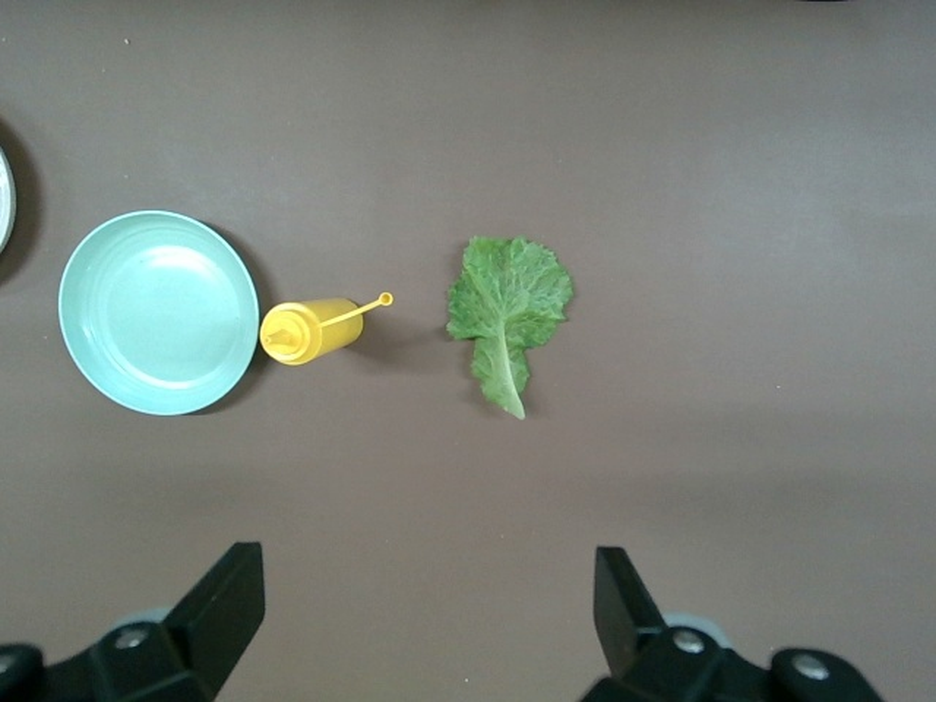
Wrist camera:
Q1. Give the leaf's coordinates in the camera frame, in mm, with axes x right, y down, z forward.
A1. 35, -48, 535

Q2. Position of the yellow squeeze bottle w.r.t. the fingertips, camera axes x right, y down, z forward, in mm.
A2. -108, -77, 253

